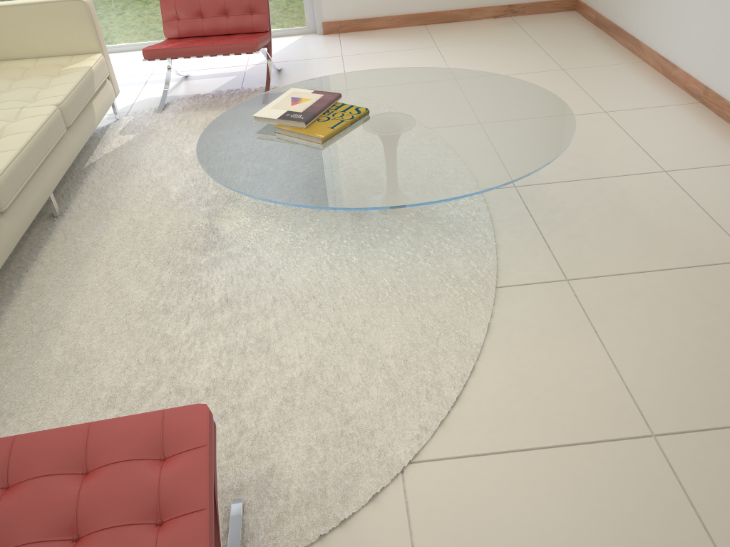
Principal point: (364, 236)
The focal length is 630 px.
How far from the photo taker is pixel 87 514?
126 centimetres

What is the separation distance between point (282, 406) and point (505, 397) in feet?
2.19

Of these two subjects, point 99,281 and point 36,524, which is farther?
point 99,281

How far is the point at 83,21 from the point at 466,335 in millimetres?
2824

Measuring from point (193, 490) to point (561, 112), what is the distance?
200cm

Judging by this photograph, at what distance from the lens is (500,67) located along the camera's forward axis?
165 inches

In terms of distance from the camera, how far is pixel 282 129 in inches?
101

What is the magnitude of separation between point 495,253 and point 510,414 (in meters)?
0.78

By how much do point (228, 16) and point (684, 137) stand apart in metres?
2.81

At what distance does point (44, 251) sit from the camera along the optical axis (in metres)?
2.72

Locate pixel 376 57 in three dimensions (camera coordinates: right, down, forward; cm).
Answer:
(8, -129, 454)

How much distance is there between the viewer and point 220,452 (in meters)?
1.78

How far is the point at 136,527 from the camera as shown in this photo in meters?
1.24

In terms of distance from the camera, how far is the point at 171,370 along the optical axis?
2069 millimetres

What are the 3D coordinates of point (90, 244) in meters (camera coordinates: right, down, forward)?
(-1.19, 0.04, 2.74)

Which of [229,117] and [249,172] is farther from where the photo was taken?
[229,117]

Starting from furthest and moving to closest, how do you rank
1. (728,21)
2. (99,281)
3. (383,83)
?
(728,21) → (383,83) → (99,281)

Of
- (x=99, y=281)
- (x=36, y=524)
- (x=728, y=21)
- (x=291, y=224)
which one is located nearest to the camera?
(x=36, y=524)

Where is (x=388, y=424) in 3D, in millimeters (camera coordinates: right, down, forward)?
(67, 544, 1826)

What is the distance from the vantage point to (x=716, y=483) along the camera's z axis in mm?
1602

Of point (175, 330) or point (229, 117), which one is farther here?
point (229, 117)

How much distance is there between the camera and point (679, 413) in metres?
1.79

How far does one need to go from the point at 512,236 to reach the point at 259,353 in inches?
44.3
